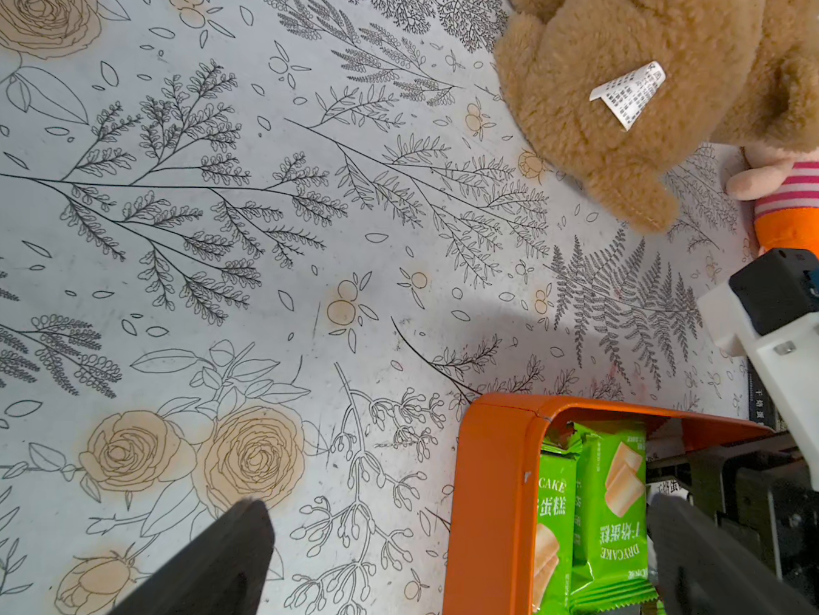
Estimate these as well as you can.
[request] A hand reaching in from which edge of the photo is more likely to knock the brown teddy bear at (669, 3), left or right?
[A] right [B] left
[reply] [A] right
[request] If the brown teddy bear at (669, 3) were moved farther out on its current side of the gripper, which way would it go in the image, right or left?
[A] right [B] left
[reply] [A] right
